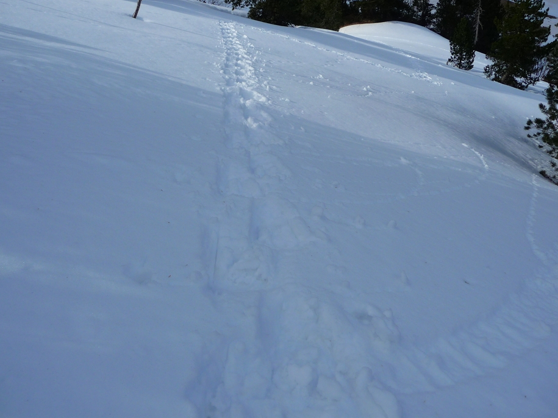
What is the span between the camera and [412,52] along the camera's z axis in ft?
56.0

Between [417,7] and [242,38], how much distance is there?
1114 inches

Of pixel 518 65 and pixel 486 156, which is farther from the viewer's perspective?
pixel 518 65

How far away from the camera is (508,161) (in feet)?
23.8

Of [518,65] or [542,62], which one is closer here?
[518,65]

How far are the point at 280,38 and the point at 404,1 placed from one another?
23956 millimetres

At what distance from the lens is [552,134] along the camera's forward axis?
357 inches

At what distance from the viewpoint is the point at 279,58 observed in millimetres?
9229

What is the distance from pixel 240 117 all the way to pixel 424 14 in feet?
116

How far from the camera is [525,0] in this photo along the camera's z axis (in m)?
15.4

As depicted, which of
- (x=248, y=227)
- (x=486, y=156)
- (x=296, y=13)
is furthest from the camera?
(x=296, y=13)

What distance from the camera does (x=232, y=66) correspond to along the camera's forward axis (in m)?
7.41

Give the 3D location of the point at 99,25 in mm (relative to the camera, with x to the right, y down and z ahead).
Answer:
(-4329, -4420, 8137)

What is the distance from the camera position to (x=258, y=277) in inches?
101

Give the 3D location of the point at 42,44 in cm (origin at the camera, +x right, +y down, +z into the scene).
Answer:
(-394, -274, 562)

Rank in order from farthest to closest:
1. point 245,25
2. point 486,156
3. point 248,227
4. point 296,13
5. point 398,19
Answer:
1. point 398,19
2. point 296,13
3. point 245,25
4. point 486,156
5. point 248,227

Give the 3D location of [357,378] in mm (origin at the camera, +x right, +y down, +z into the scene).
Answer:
(450, 978, 2027)

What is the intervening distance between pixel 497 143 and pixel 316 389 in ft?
28.3

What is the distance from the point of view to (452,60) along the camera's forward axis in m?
17.8

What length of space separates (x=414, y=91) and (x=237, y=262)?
887cm

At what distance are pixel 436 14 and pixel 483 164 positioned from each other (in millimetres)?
31721

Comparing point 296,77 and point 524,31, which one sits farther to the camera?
point 524,31

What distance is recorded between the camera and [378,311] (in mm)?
2466
